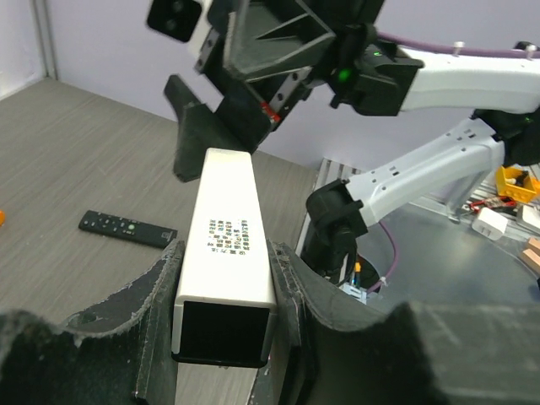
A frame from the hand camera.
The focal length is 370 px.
| dist the surface at x=79, y=267 to the surface at x=170, y=305 | 0.481 m |
| distance from camera to the surface at x=462, y=250 | 0.736 m |
| the surface at x=461, y=186 distance from viewpoint | 0.804 m |
| farthest of the surface at x=79, y=267 and the surface at x=304, y=33 | the surface at x=79, y=267 |
| deeper object, the surface at x=170, y=305 vs the surface at x=380, y=119 | the surface at x=380, y=119 |
| the surface at x=338, y=161 depth (from camera) | 0.850 m |
